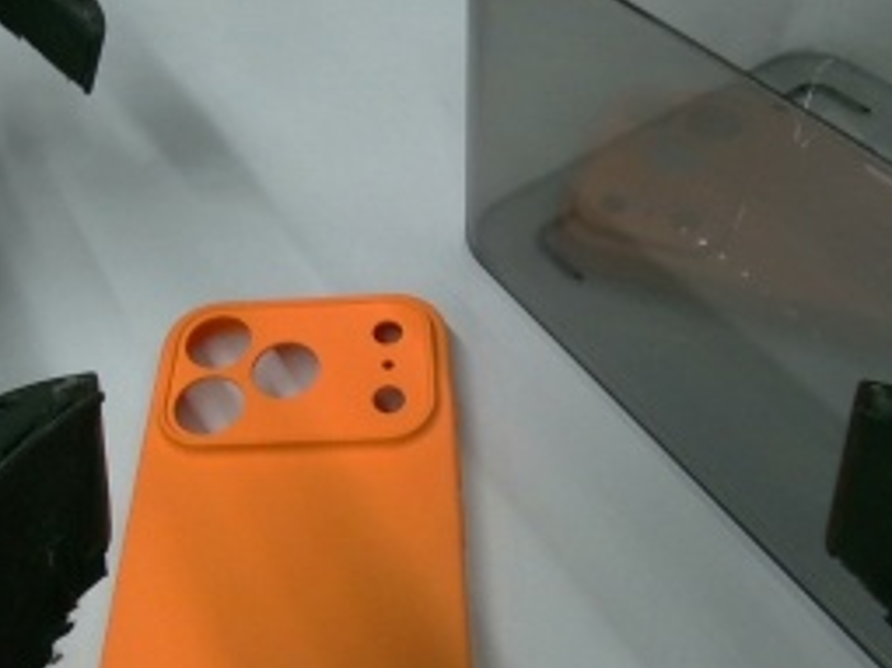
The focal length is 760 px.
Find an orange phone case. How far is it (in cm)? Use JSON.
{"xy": [285, 648], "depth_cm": 15.2}
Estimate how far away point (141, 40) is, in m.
0.30
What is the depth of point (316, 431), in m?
0.18
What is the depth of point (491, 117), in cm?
17.2
